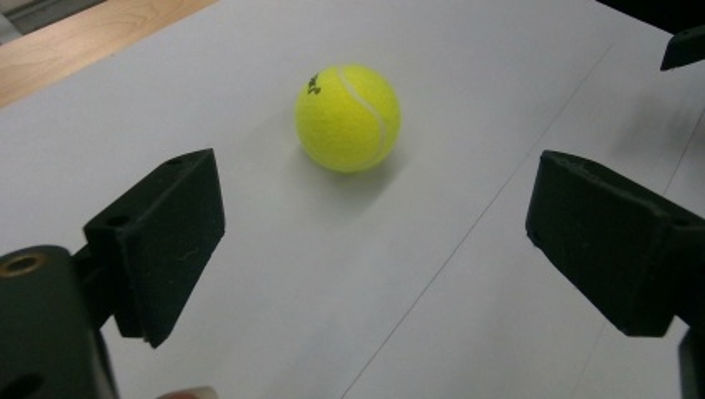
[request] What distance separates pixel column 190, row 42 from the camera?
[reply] Relative to the camera, pixel column 190, row 42 sits at a depth of 30.0 cm.
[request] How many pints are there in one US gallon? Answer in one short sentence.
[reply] There are eight pints in one US gallon.
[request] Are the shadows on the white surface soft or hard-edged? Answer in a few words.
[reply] Soft and diffuse
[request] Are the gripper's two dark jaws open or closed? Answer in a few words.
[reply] Open, wide apart
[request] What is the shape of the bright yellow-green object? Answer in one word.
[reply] Round
